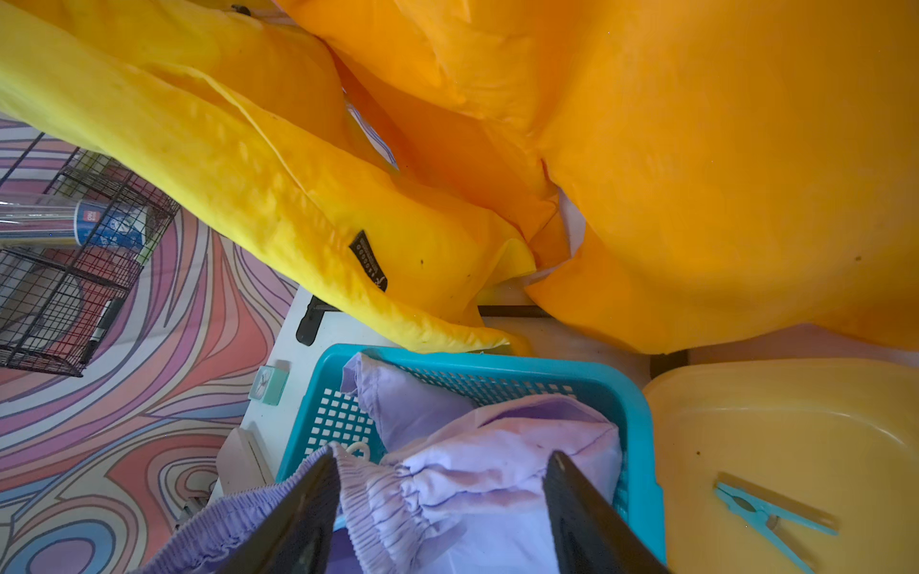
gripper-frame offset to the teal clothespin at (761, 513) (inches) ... 8.4 right, then 5.4 down, then 2.7 forward
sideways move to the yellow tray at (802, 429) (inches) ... 9.9 right
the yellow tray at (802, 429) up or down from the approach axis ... down
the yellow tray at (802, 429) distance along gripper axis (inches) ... 4.0
